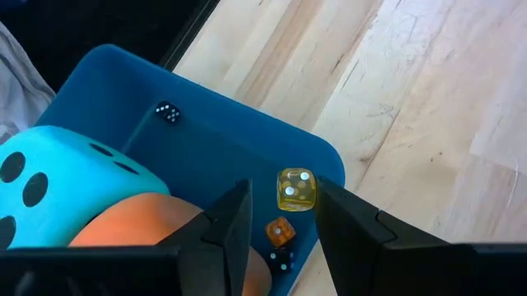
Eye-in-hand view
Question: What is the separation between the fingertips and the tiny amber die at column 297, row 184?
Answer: 0.011m from the fingertips.

